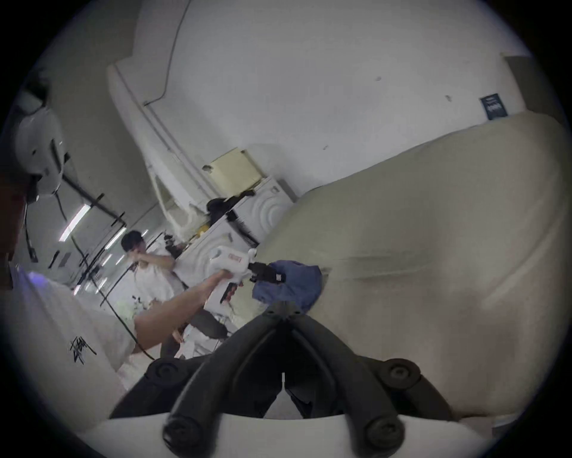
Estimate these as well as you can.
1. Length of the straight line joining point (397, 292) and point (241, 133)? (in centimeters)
Approximately 188.9cm.
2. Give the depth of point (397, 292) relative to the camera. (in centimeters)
Point (397, 292) sits about 28.6cm away.
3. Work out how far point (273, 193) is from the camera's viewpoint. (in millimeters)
It's roughly 1571mm from the lens.
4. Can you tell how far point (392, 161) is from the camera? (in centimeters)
81.3cm.
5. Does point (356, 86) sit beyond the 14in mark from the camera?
yes
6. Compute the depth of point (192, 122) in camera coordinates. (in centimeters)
It's roughly 189.1cm from the lens.
